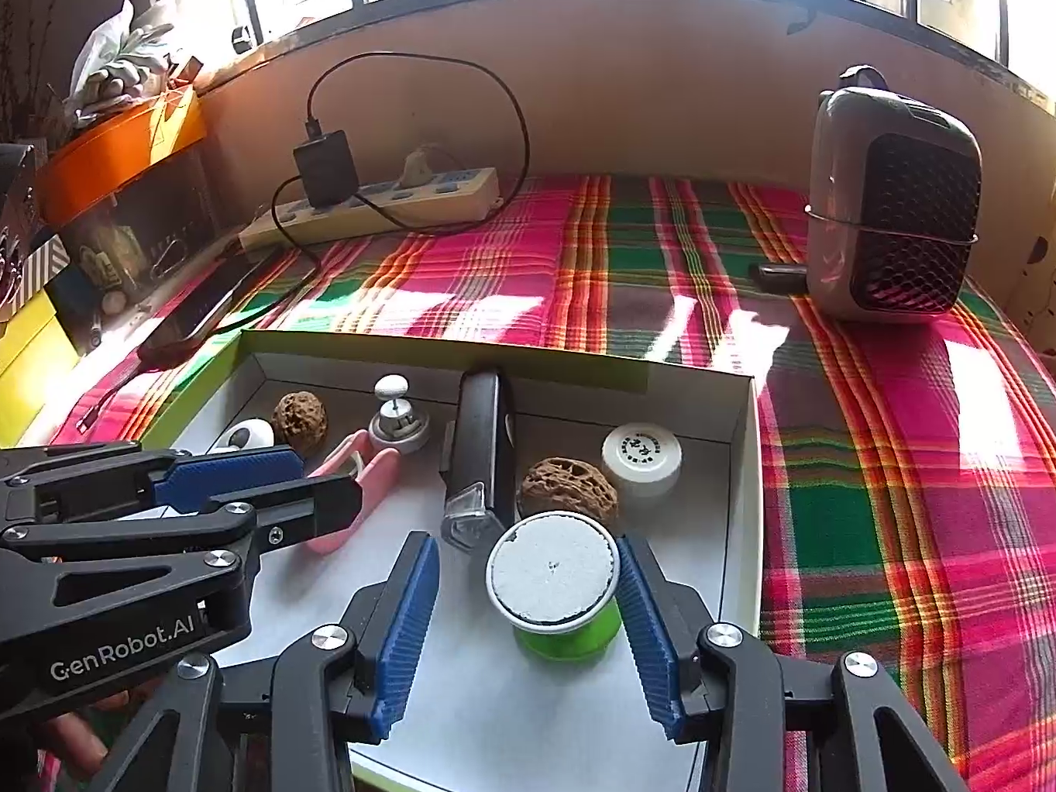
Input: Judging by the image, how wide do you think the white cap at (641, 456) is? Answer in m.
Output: 0.026 meters
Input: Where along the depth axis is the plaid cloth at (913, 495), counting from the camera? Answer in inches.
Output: 5.6 inches
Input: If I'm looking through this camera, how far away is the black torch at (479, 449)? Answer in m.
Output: 0.150 meters
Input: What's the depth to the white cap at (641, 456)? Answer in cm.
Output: 15.1 centimeters
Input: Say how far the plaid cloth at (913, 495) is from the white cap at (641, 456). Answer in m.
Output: 0.121 meters
